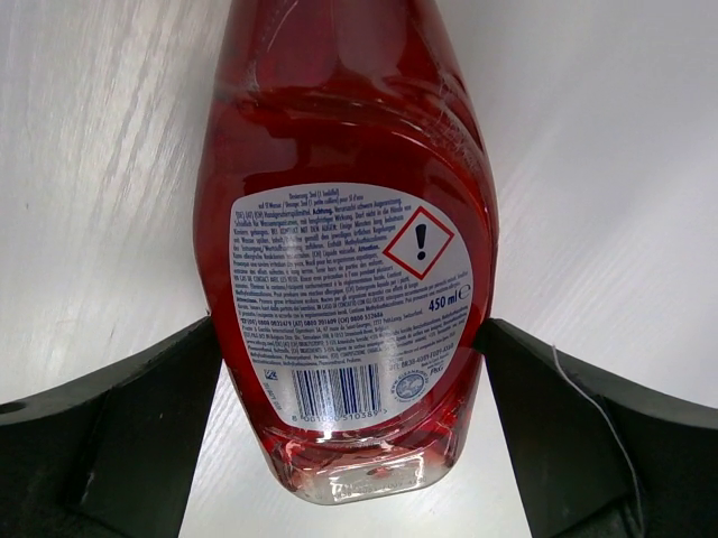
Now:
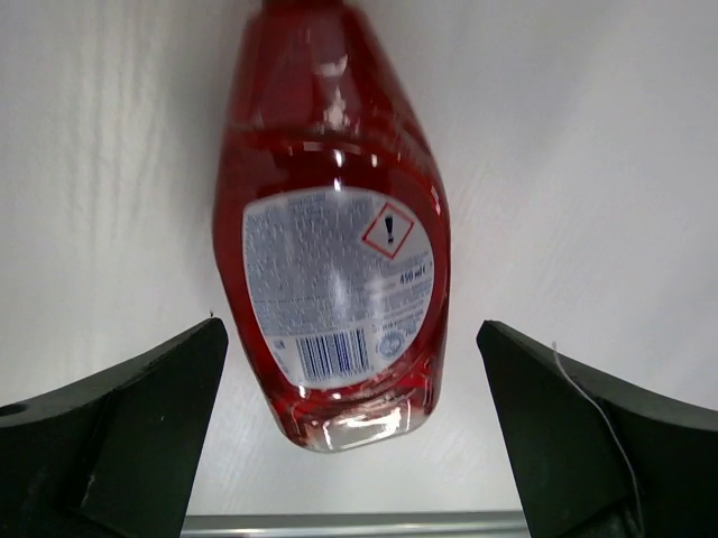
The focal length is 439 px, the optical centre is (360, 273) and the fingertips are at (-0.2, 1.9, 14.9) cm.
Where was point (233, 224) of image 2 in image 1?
[219, 223]
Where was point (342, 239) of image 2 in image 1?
[358, 250]
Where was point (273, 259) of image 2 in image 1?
[267, 270]
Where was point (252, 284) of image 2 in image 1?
[240, 299]
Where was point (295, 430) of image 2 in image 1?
[286, 474]
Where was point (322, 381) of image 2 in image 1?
[322, 422]
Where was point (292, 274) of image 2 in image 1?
[290, 290]
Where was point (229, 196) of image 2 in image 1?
[214, 186]
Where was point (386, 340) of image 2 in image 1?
[405, 379]
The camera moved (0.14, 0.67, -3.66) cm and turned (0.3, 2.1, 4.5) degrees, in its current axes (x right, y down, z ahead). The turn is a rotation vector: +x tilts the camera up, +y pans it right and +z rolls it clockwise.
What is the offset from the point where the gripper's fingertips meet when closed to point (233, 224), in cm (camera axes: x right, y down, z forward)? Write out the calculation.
Match in image 1: (219, 223)
Lens distortion: small
Corrected for the turn = (219, 223) rotated by (-0.3, -2.1, -4.5) degrees = (198, 237)
Shift in x = 198 - 233 = -35 px
Pixels from centre = 198 - 360 = -162 px
Depth = (focal length * move right - pixels from centre * move ahead) / shift = (439 * 0.14 - (-162) * (-3.66)) / (-35) = (61.46 - 592.92) / (-35) = -531.46 / (-35) = 15.2 cm
Right of the camera = (x - centre x) * depth / focal length = (233 - 360) * 15.2 / 439 = -4.4 cm
Down from the camera = (y - centre y) * depth / focal length = (224 - 273) * 15.2 / 439 = -1.7 cm
From the fingertips = (right, down, depth) - fingertips = (-4.4, -1.7, 15.2) - (-0.2, 1.9, 14.9) = (-4.2, -3.6, 0.3) cm
Would the fingertips close on that exact spot? no
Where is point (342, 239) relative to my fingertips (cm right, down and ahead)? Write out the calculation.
Match in image 1: (358, 250)
Lens distortion: small
Corrected for the turn = (358, 250) rotated by (-0.3, -2.1, -4.5) degrees = (340, 253)
Shift in y = 253 - 239 = 14 px
Pixels from centre = 253 - 273 = -20 px
Depth = (focal length * move down - pixels from centre * move ahead) / shift = (439 * 0.67 - (-20) * (-3.66)) / 14 = (294.13 - 73.2) / 14 = 220.93 / 14 = 15.8 cm
Right of the camera = (x - centre x) * depth / focal length = (342 - 360) * 15.8 / 439 = -0.6 cm
Down from the camera = (y - centre y) * depth / focal length = (239 - 273) * 15.8 / 439 = -1.2 cm
From the fingertips = (right, down, depth) - fingertips = (-0.6, -1.2, 15.8) - (-0.2, 1.9, 14.9) = (-0.4, -3.1, 0.9) cm
Would the fingertips close on that exact spot? no
